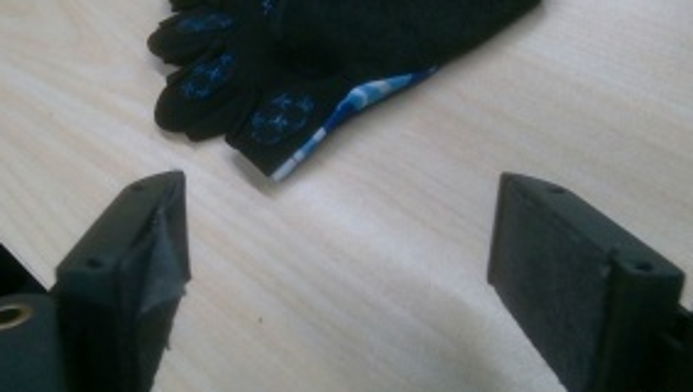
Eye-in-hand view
Input: i need the depth for the black glove near (348,13)
Give it in mm. Answer in JSON.
Output: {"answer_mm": 165}
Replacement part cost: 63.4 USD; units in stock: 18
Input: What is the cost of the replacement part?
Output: The replacement part costs 63.4 USD.
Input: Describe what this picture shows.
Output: A black glove with blue patterns lies on a pale wood-grain surface, with two dark gripper jaws in the foreground.
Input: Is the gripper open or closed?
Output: It is open.
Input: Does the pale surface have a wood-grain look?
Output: Yes, it does.
